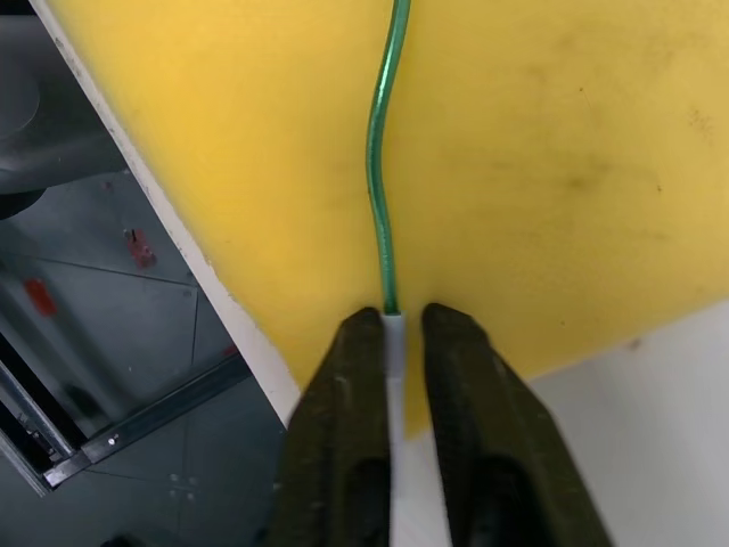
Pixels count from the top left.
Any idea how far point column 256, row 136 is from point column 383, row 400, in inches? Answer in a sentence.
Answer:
Going straight from point column 256, row 136 to point column 383, row 400 covers 2.4 in.
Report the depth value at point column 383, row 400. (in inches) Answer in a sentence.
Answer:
Point column 383, row 400 lies at roughly 2.6 in from the camera.
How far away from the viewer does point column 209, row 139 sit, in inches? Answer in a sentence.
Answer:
Relative to the camera, point column 209, row 139 sits at a depth of 3.7 in.
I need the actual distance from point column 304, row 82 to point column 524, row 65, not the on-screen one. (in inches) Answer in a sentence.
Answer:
A string stretched from point column 304, row 82 to point column 524, row 65 would measure 1.8 in.
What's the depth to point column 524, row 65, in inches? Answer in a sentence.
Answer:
The distance between the lens and point column 524, row 65 is 3.6 in.
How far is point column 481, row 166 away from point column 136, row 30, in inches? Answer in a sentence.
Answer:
Taking depth into account, point column 481, row 166 and point column 136, row 30 are 3.1 in apart.
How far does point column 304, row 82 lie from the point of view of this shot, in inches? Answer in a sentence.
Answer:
Point column 304, row 82 is at a depth of 3.6 in.
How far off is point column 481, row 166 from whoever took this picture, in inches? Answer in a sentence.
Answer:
Looking through the camera, point column 481, row 166 is about 3.8 in away.
